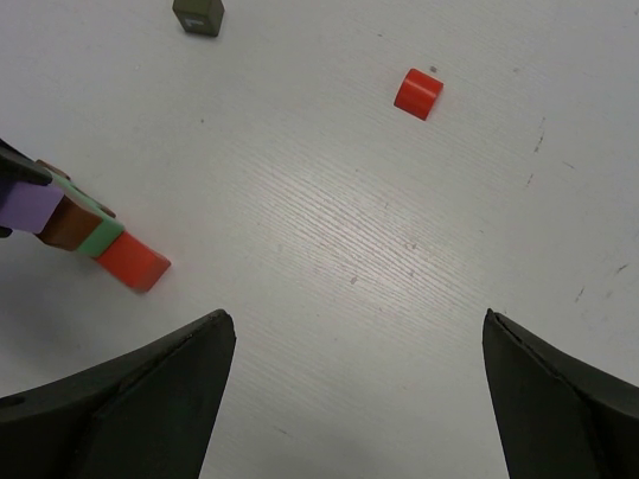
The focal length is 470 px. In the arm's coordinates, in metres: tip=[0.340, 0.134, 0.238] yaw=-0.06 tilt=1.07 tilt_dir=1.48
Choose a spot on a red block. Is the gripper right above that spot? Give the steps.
Red block: pixel (128, 260)
Where the gripper would land: (354, 341)
Offset right in the picture ~ -0.168 m
Offset up in the picture ~ 0.057 m
Picture right, in the arm's axes = (cos(yaw), sin(yaw)) = (cos(-0.06), sin(-0.06)) = (0.998, -0.060)
Picture up, in the arm's axes = (-sin(yaw), cos(yaw)) = (0.060, 0.998)
Move = offset right * picture right + offset up * picture up = -0.168 * (0.998, -0.060) + 0.057 * (0.060, 0.998) = (-0.164, 0.067) m
Target = tip + move = (0.340, 0.134) + (-0.164, 0.067) = (0.176, 0.201) m
Distance to move = sqrt((-0.164)**2 + 0.067**2) = 0.177 m
Lined up (within 0.02 m)? 0.177 >= 0.02, so no
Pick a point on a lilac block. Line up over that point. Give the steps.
Lilac block: pixel (27, 206)
Where the gripper would land: (354, 341)
Offset right in the picture ~ -0.184 m
Offset up in the picture ~ 0.069 m
Picture right, in the arm's axes = (cos(yaw), sin(yaw)) = (cos(-0.06), sin(-0.06)) = (0.998, -0.060)
Picture up, in the arm's axes = (-sin(yaw), cos(yaw)) = (0.060, 0.998)
Move = offset right * picture right + offset up * picture up = -0.184 * (0.998, -0.060) + 0.069 * (0.060, 0.998) = (-0.179, 0.080) m
Target = tip + move = (0.340, 0.134) + (-0.179, 0.080) = (0.161, 0.214) m
Distance to move = sqrt((-0.179)**2 + 0.080**2) = 0.196 m
Lined up before moving (within 0.02 m)? 0.196 >= 0.02, so no
